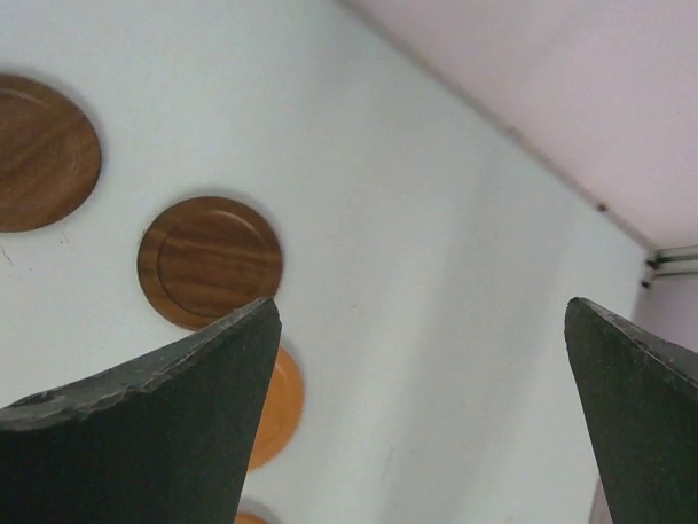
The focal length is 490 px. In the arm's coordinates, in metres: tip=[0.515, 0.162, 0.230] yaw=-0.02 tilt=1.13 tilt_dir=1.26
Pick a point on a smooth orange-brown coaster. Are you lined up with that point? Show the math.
Smooth orange-brown coaster: pixel (15, 139)
Going straight down, the gripper lands at: (252, 320)
Offset right in the picture ≈ -0.137 m
Offset up in the picture ≈ 0.097 m
Picture right, in the arm's axes = (cos(yaw), sin(yaw)) = (cos(-0.02), sin(-0.02)) = (1.000, -0.020)
Picture up, in the arm's axes = (-sin(yaw), cos(yaw)) = (0.020, 1.000)
Move = offset right × picture right + offset up × picture up = -0.137 × (1.000, -0.020) + 0.097 × (0.020, 1.000) = (-0.135, 0.100) m
Target = tip + move = (0.515, 0.162) + (-0.135, 0.100) = (0.380, 0.262) m
Distance to move = √((-0.135)² + 0.100²) = 0.168 m
Lined up (within 0.02 m)? 0.168 ≥ 0.02, so no
